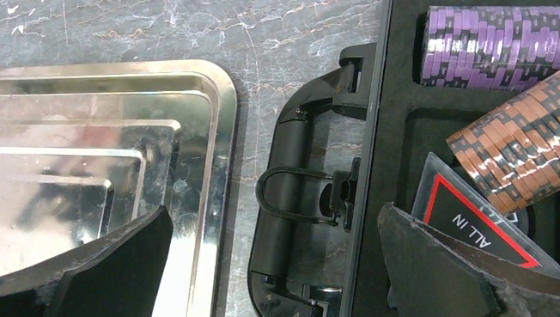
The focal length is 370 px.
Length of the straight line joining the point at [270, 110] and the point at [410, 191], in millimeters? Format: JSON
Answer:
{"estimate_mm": 111}
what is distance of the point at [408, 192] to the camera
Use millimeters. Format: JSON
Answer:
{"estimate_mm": 170}
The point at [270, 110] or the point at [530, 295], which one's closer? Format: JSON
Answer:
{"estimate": "point at [530, 295]"}
